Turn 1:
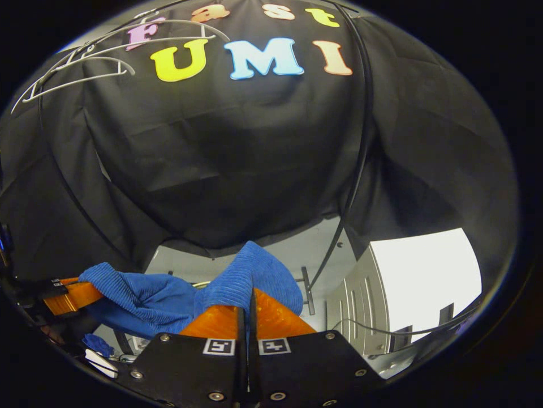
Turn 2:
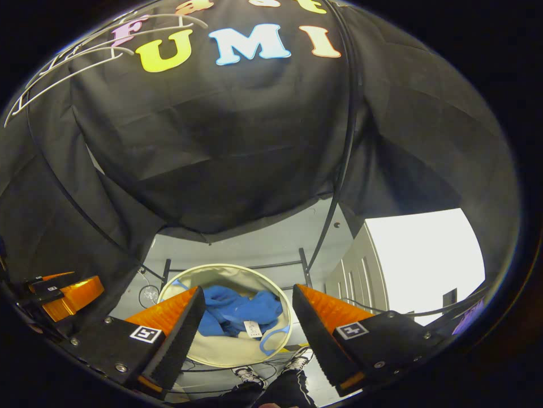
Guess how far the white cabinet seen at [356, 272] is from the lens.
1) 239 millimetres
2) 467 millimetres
2)

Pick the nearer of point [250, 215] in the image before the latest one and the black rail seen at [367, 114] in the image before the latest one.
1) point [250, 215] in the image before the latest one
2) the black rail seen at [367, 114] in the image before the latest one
2)

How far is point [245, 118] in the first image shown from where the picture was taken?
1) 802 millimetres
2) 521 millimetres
1)

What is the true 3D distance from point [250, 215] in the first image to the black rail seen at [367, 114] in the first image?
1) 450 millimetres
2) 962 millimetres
2)

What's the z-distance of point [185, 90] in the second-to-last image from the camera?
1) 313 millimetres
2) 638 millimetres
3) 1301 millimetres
2)

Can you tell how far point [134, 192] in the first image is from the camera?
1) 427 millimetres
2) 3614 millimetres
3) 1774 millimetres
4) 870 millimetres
4)

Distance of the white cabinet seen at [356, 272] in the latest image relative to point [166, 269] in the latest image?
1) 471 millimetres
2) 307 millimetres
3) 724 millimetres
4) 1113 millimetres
4)

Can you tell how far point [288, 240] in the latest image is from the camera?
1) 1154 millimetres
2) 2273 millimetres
1)

